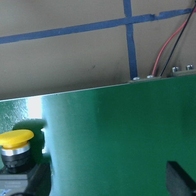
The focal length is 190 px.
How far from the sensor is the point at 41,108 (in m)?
0.213

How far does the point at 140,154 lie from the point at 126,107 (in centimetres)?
5.3

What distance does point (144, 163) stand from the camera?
0.206m

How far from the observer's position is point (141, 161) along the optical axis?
0.206 m

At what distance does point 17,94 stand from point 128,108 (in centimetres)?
17.7

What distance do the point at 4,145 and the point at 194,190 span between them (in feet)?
0.606

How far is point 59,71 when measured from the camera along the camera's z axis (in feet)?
0.920

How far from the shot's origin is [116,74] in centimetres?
27.3

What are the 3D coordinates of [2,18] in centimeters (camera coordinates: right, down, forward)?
(-14.6, -12.1, 28.5)

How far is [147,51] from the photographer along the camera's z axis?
0.267m

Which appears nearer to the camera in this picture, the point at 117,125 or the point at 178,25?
the point at 117,125

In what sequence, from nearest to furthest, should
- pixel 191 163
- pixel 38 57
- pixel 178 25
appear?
pixel 191 163
pixel 178 25
pixel 38 57

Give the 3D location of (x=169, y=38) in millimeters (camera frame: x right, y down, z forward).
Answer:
(98, -81, 263)

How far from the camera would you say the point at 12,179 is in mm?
206

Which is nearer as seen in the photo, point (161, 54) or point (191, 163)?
point (191, 163)

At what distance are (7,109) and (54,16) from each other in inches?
5.97

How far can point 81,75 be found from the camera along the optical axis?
278mm
